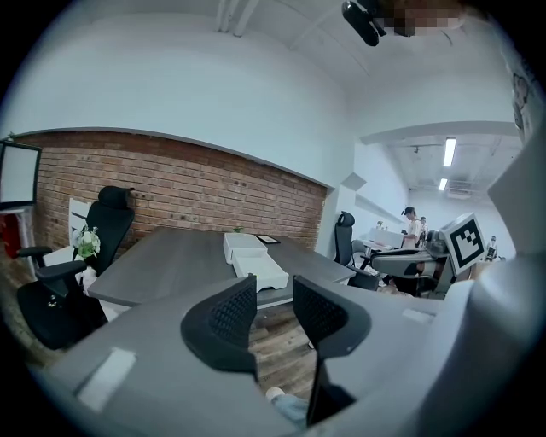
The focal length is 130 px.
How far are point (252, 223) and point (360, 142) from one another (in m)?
1.586

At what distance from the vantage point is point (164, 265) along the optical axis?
1.325 feet

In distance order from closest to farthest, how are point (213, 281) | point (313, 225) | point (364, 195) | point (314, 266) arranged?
point (213, 281) < point (314, 266) < point (313, 225) < point (364, 195)

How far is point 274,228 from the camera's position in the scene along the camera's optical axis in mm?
1288

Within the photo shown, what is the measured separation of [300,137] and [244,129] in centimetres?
54.7

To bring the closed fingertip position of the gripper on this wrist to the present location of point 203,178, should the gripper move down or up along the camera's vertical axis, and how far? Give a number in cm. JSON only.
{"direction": "up", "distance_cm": 35.1}

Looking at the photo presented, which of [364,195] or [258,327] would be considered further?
[364,195]

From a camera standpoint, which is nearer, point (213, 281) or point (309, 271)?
point (213, 281)

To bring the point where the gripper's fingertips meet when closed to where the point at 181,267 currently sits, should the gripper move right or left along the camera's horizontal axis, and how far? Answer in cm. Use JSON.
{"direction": "left", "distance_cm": 38.1}

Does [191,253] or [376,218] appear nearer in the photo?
[191,253]

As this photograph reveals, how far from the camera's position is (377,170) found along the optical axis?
1.955 meters

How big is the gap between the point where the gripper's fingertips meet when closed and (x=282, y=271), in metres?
0.408

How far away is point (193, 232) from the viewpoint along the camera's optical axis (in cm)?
87.7

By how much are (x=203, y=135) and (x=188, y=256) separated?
79.3 cm

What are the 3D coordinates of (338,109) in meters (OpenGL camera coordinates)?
(0.859, 1.422, -1.310)

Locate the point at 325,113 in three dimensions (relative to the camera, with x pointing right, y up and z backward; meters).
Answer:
(0.610, 1.220, -1.214)

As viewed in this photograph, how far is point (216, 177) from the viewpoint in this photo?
96.2cm

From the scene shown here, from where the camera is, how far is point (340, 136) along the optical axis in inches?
54.11

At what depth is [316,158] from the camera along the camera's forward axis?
1.235 m

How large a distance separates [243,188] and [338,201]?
1074 mm

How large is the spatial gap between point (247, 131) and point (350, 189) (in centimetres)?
136.5

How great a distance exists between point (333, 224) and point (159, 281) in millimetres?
1560

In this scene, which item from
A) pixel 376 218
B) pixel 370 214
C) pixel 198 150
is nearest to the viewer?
pixel 198 150

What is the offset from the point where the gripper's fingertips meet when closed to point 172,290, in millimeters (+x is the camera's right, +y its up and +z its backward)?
(-319, -176, -194)

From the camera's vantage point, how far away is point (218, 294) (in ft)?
0.232

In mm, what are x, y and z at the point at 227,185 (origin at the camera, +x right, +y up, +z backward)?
(-382, 256, -1015)

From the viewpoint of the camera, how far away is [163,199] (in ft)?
2.615
